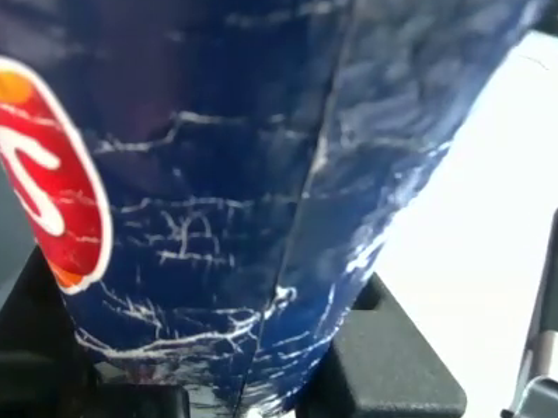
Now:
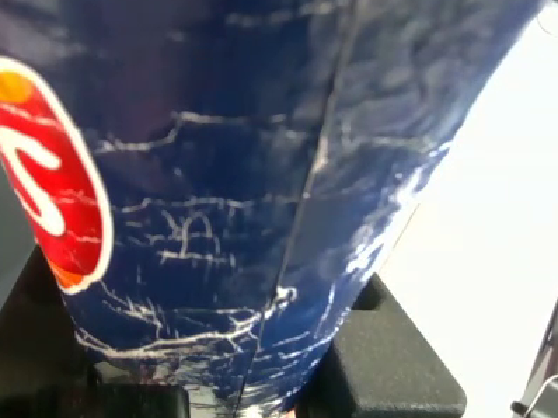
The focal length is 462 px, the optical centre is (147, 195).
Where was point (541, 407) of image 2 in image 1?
[527, 411]
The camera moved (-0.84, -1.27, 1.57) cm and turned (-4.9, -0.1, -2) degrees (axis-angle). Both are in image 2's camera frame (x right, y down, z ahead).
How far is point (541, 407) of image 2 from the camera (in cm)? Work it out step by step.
Match in image 1: (527, 411)
Lens distortion: small
Without the rotation = (527, 411) rotated by (4.9, 0.1, 2) degrees = (508, 377)
Parallax in x = 508 - 541 = -33 px
Pixels from centre = 508 - 147 = 361 px
Depth = (focal length × move right - pixels from centre × move ahead) / parallax = (462 × (-0.84) - 361 × 1.57) / (-33) = (-388.08 - 566.77) / (-33) = -954.85 / (-33) = 28.9 cm
